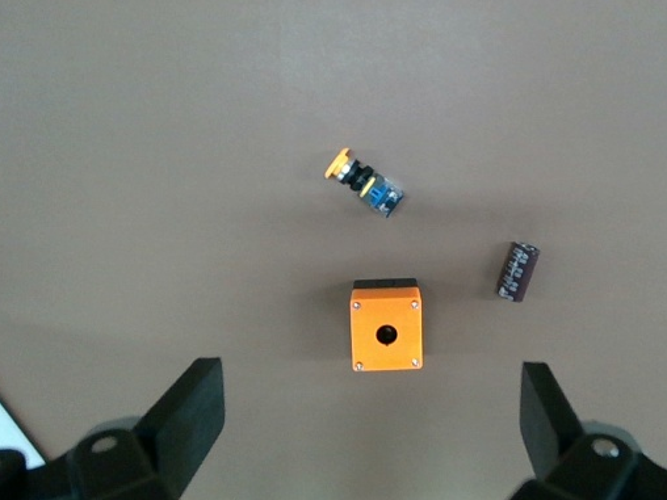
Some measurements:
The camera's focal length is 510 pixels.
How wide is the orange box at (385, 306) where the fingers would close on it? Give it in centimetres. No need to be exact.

Roughly 7 centimetres.

